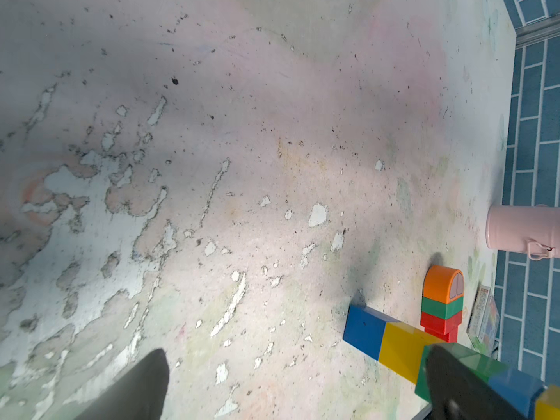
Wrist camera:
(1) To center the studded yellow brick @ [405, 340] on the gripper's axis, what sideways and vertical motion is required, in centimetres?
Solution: 8.7 cm right; 10.1 cm down
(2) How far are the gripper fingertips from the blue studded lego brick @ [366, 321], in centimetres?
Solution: Approx. 16.4 cm
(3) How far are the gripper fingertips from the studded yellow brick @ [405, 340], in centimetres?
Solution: Approx. 15.6 cm
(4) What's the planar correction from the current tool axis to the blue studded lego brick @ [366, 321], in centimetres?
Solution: 6.3 cm right; 11.0 cm down
